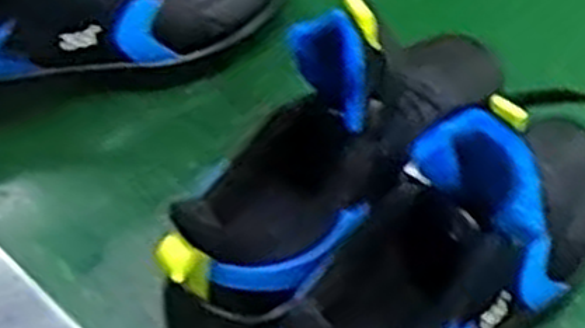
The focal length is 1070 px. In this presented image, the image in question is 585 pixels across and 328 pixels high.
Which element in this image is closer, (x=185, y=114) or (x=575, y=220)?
(x=575, y=220)

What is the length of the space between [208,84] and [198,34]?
0.049m

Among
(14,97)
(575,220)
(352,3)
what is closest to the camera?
(352,3)

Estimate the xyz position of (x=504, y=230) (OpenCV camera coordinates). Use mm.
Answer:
(113, 36, 566)

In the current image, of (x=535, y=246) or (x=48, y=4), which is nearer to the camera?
(x=535, y=246)

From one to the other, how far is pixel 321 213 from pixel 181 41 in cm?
21.3

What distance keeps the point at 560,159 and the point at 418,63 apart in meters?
0.123

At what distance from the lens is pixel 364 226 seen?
1.908 feet

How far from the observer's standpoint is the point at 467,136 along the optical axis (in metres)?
0.547

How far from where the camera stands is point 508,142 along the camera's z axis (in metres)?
0.544

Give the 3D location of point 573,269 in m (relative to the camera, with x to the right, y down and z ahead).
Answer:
(0.176, 0.067, 0.661)

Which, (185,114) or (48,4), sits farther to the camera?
(185,114)

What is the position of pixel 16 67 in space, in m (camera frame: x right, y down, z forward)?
(-0.183, -0.064, 0.722)

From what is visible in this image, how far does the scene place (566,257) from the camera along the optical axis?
2.152 ft

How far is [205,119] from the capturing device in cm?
80.7

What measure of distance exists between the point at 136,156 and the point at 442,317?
337mm

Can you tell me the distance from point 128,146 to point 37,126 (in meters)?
0.078

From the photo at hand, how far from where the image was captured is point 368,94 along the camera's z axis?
581mm

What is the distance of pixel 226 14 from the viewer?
0.752 metres

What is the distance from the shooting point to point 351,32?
0.587 m

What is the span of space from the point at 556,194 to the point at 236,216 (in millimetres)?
207

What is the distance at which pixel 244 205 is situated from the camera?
2.060 feet

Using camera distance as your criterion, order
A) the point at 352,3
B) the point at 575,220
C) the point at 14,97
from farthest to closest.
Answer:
the point at 14,97 > the point at 575,220 > the point at 352,3
